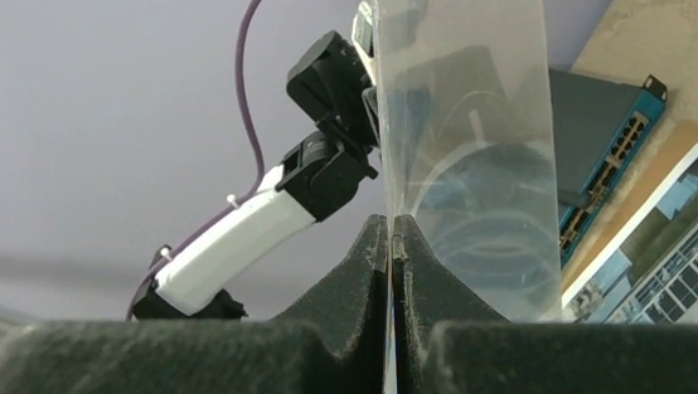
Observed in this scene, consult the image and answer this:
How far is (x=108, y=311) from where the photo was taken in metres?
0.948

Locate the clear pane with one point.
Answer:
[457, 44]

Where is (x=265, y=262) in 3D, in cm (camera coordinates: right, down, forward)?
(-14.1, 11.1, 96.4)

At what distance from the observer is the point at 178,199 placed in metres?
0.900

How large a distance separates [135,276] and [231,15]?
45.0 centimetres

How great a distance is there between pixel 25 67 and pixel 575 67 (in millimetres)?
834

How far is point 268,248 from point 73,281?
0.511 meters

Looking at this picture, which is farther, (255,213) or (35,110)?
(35,110)

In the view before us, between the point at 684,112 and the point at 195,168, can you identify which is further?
the point at 195,168

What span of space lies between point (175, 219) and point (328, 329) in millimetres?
880

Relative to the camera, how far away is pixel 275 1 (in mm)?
823

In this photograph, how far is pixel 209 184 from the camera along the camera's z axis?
2.953 feet

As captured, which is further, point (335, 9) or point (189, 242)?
point (335, 9)

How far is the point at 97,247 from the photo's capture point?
2.974 ft

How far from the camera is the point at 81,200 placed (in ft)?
2.879

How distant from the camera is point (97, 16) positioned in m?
0.794

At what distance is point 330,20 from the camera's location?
840mm

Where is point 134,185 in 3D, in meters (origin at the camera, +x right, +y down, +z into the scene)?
(-0.332, -0.019, 0.882)
